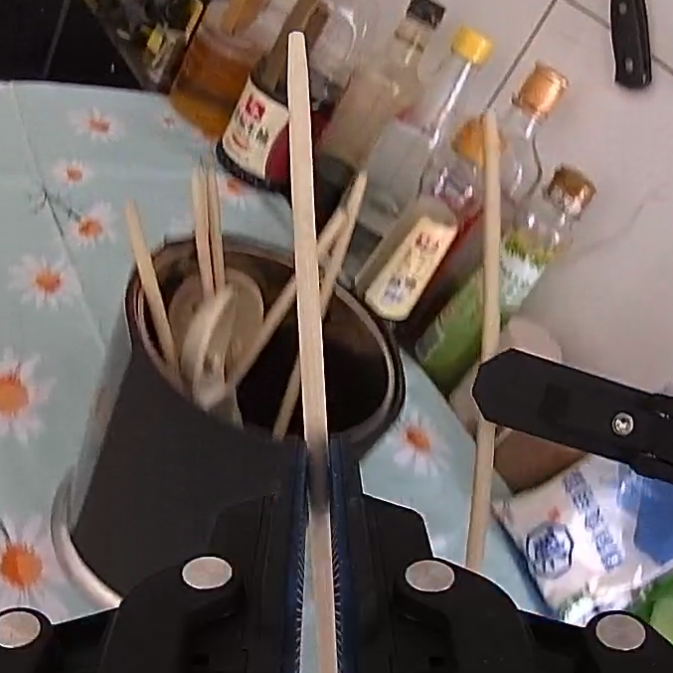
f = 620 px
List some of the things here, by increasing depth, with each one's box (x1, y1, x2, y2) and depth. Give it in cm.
1. glass bottle: [415, 165, 595, 394]; 43.0 cm
2. glass bottle: [354, 118, 483, 324]; 46.6 cm
3. glass bottle: [359, 26, 494, 237]; 52.0 cm

